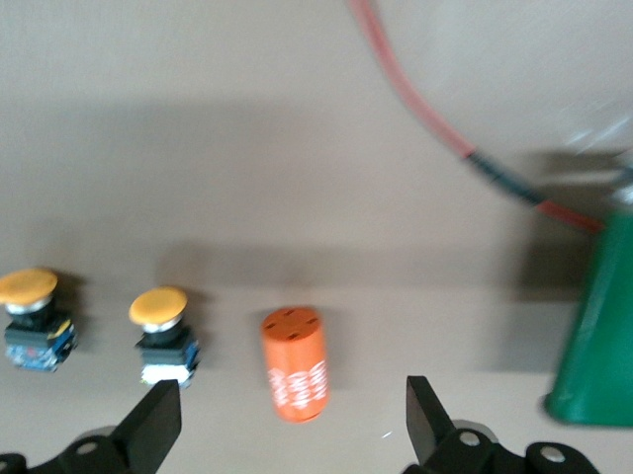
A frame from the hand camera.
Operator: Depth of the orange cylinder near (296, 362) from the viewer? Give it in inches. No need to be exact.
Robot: The orange cylinder near (296, 362) is at a depth of 11in.
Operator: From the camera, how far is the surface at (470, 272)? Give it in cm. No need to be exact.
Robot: The camera sees the surface at (470, 272) at a depth of 28cm.
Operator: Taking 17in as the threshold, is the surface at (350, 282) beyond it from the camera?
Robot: no
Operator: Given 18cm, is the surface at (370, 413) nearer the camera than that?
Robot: no
